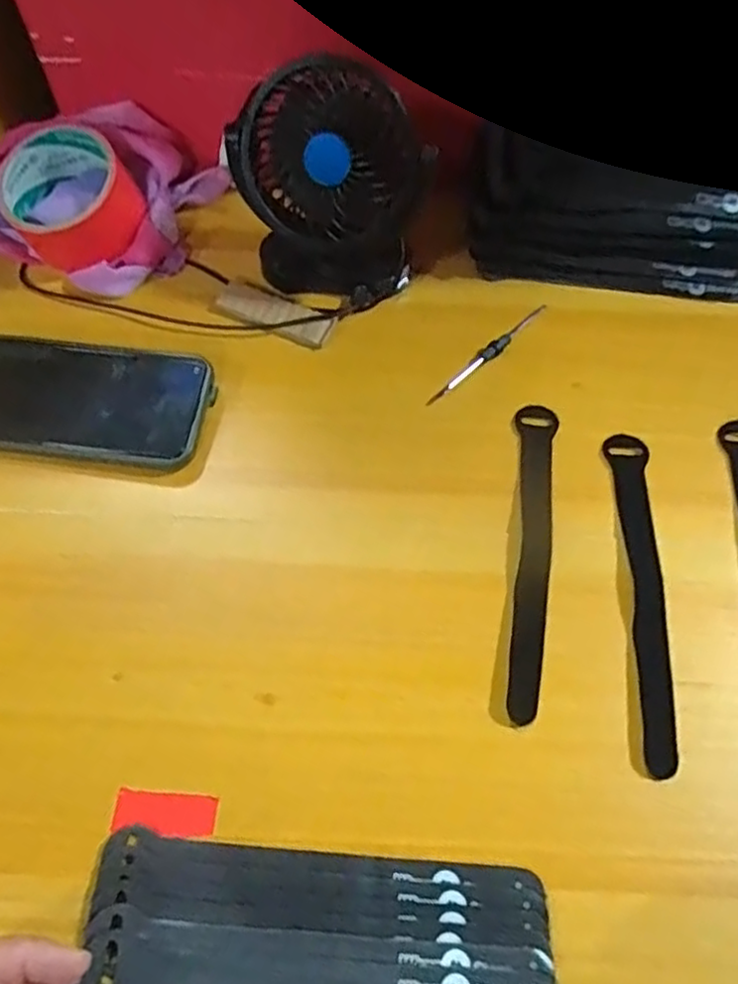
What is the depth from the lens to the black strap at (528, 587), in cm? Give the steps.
Edges: (536, 405), (526, 726)
Actual size parallel to the image plane ≈ 18.2 cm
Apparent size = sqrt((536 - 526)^2 + (726 - 405)^2) = 321 px
Focal length ≈ 680 px
Depth = focal length * actual size / apparent size = 680 * 18.2 / 321 = 38.6 cm
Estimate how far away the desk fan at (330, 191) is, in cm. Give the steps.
Edges: (330, 52), (330, 295)
Actual size parallel to the image plane ≈ 15.4 cm
Apparent size = 295 - 52 = 243 px
Depth = focal length * actual size / apparent size = 680 * 15.4 / 243 = 43.1 cm
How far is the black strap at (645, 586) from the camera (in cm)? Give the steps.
Edges: (623, 435), (667, 779)
Actual size parallel to the image plane ≈ 19.2 cm
Apparent size = sqrt((667 - 623)^2 + (779 - 435)^2) = 347 px
Depth = focal length * actual size / apparent size = 680 * 19.2 / 347 = 37.6 cm
